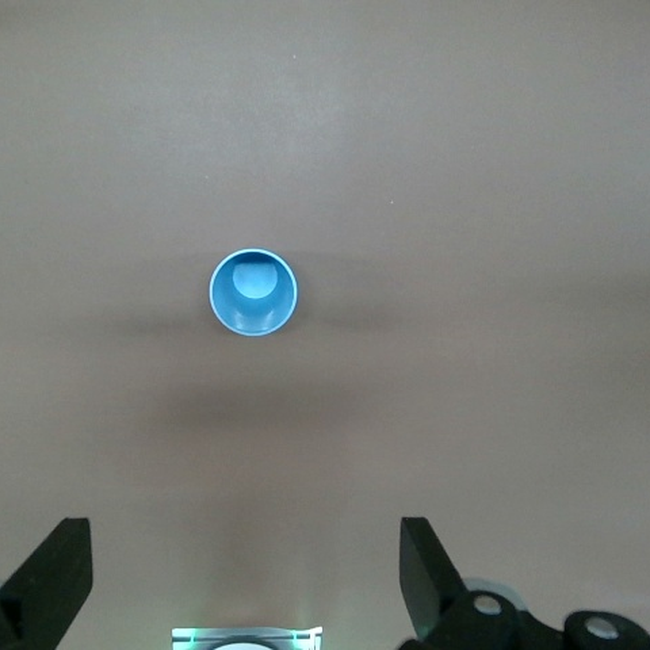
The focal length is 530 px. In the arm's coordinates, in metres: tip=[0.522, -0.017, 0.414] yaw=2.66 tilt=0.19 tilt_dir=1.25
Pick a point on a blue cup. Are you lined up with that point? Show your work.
Blue cup: pixel (253, 285)
Spot straight below the gripper: (258, 284)
Offset right in the picture ≈ -0.005 m
Offset up in the picture ≈ -0.001 m
Picture right, in the arm's axes = (cos(yaw), sin(yaw)) = (cos(2.66), sin(2.66)) = (-0.886, 0.463)
Picture up, in the arm's axes = (-sin(yaw), cos(yaw)) = (-0.463, -0.886)
Move = offset right × picture right + offset up × picture up = -0.005 × (-0.886, 0.463) + (-0.001) × (-0.463, -0.886) = (0.005, -0.001) m
Target = tip + move = (0.522, -0.017) + (0.005, -0.001) = (0.527, -0.018) m
Distance to move = √(0.005² + (-0.001)²) = 0.005 m
Lined up (within 0.02 m)? 0.005 < 0.02, so yes
